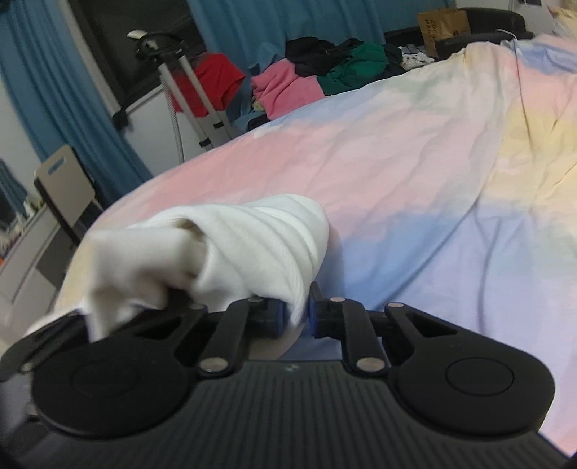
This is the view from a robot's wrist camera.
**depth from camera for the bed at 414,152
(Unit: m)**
Approx. 0.343 metres

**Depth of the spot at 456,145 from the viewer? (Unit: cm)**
Approx. 32.1 centimetres

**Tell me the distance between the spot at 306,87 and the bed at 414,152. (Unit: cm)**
Approx. 93.0 centimetres

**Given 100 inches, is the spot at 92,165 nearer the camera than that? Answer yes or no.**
Yes

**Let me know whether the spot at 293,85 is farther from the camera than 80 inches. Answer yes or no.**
No

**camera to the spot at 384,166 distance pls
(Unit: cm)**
Approx. 34.3 centimetres

